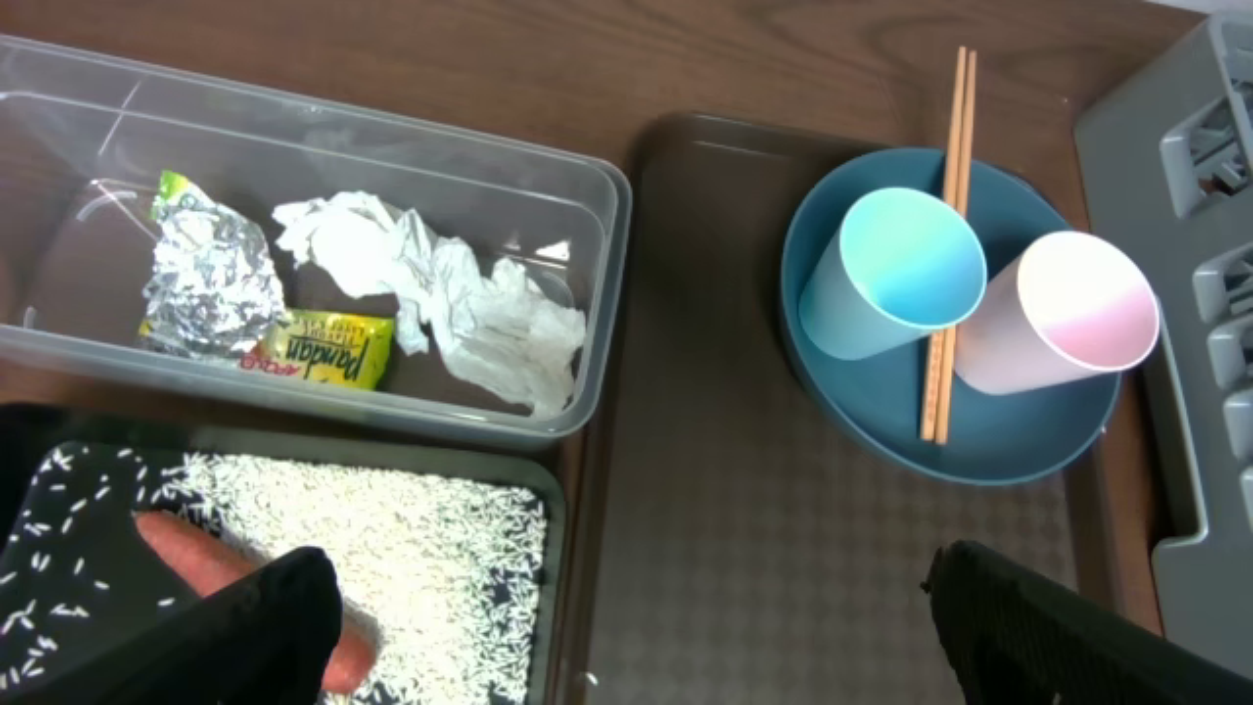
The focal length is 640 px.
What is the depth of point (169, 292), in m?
0.325
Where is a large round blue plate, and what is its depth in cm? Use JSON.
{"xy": [1020, 433], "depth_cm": 36.1}
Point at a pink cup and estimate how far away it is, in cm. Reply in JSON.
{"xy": [1064, 324], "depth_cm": 35.8}
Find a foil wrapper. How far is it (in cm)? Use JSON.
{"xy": [216, 286], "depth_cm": 32.7}
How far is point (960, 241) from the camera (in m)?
0.322
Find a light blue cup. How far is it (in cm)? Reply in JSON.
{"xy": [897, 281], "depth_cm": 36.0}
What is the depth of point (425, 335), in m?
0.341
